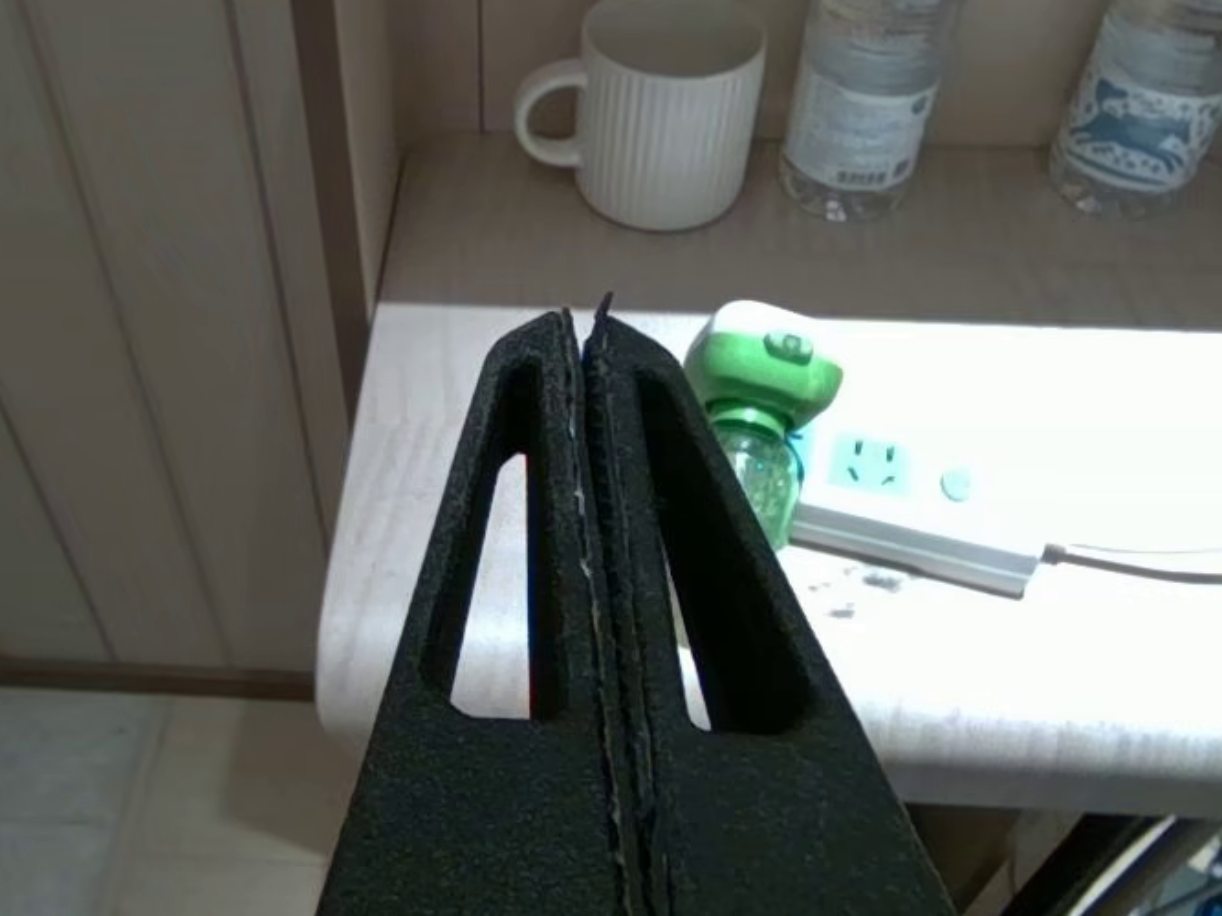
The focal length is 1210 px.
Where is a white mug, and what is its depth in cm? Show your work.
Location: (658, 107)
Edge pixels: (525, 80), (753, 126)
Apparent span = sqrt((753 - 525)^2 + (126 - 80)^2) = 233 px
Actual span ≈ 11.4 cm
Distance = focal length * actual span / apparent span = 1210 * 11.4 / 233 = 59.2 cm
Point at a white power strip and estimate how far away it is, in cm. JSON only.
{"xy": [909, 501], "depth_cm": 47.7}
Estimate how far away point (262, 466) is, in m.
1.004
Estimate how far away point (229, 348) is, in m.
0.904
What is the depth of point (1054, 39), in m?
0.628
